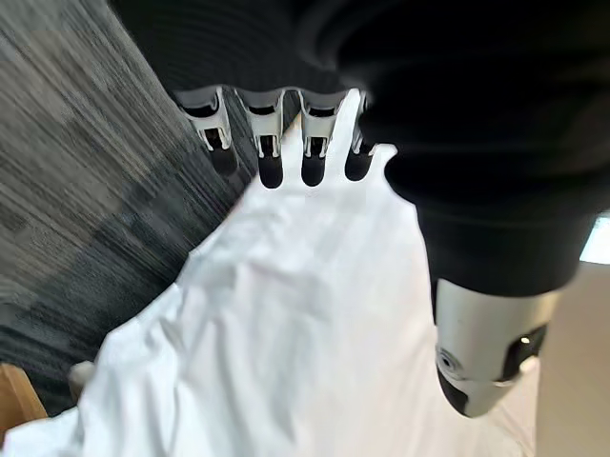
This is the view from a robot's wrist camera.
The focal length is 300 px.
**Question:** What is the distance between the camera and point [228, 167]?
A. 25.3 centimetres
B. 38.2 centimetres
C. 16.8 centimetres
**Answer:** C

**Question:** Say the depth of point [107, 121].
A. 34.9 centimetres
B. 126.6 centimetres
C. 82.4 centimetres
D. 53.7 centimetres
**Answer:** D

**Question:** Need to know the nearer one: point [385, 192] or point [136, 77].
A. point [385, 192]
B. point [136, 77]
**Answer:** A

